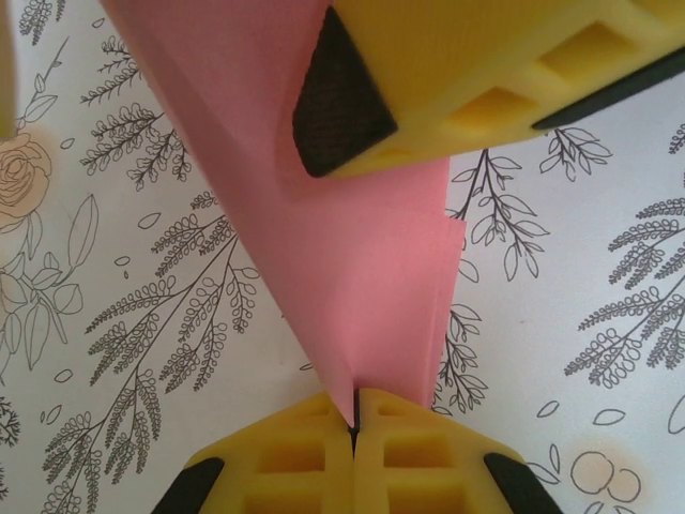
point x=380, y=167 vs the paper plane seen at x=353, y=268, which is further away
That's the paper plane seen at x=353, y=268.
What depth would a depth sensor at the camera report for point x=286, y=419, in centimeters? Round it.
I'd say 8 centimeters.
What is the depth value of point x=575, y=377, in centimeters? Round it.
The camera is 9 centimeters from point x=575, y=377.
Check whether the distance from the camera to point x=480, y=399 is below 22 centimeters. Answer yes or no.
Yes
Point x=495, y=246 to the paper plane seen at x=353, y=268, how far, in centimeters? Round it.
Straight line: 3 centimeters.
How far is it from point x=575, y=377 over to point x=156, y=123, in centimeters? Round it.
Approximately 12 centimeters.
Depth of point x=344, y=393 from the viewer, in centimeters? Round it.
Roughly 9 centimeters from the viewpoint.
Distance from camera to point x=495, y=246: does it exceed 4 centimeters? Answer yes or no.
Yes
